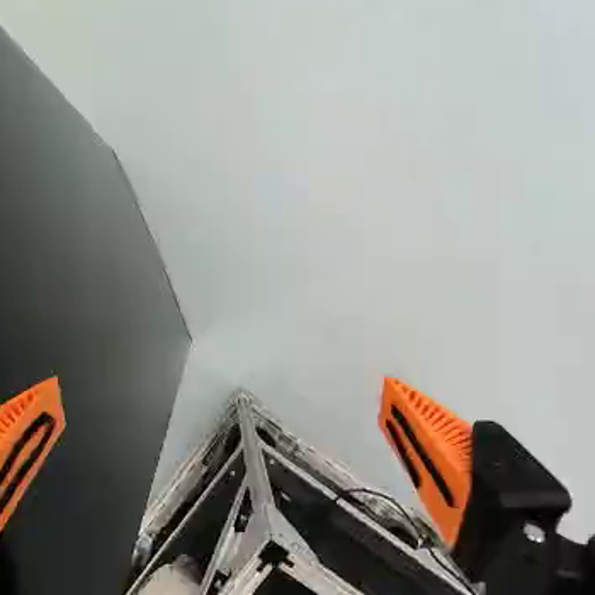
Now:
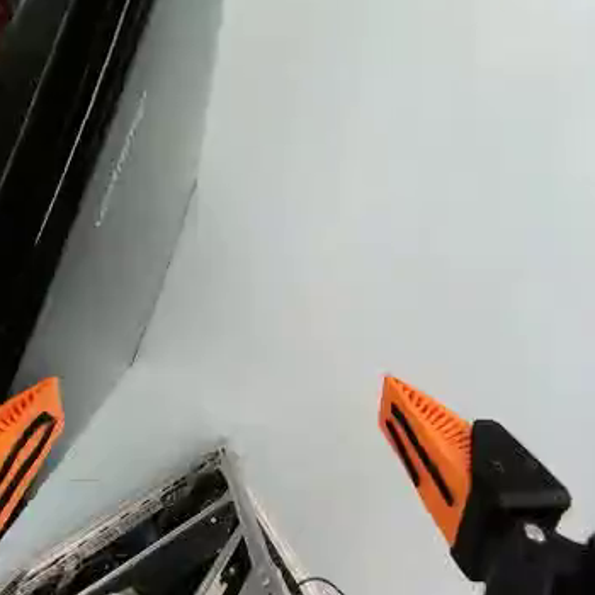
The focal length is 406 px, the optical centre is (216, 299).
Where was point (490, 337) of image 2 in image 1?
[481, 183]
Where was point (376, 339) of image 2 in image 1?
[358, 234]
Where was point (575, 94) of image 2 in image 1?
out of view
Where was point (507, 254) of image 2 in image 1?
[470, 85]
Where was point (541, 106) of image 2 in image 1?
out of view
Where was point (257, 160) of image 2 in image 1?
[166, 104]
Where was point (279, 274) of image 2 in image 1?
[234, 210]
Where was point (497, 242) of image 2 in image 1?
[454, 77]
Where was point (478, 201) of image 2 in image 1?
[418, 41]
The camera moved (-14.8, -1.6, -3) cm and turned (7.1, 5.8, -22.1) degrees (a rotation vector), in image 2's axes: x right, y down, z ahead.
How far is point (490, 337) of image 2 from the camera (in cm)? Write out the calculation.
In image 1: (481, 183)
Lens distortion: small
Corrected for the turn = (481, 183) rotated by (-7.1, -5.8, 22.1) degrees = (437, 332)
Parallax in x = 437 − 490 = -53 px
Pixels from centre = 437 − 216 = 221 px
Depth = (focal length × move right − pixels from centre × move ahead) / parallax = (406 × (-14.8) − 221 × (-3)) / (-53) = (-6008.8 − (-663)) / (-53) = -5345.8 / (-53) = 100.9 cm
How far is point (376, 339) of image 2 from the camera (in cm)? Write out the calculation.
In image 1: (358, 234)
Lens distortion: small
Corrected for the turn = (358, 234) rotated by (-7.1, -5.8, 22.1) degrees = (318, 333)
Parallax in x = 318 − 376 = -58 px
Pixels from centre = 318 − 216 = 102 px
Depth = (focal length × move right − pixels from centre × move ahead) / parallax = (406 × (-14.8) − 102 × (-3)) / (-58) = (-6008.8 − (-306)) / (-58) = -5702.8 / (-58) = 98.3 cm
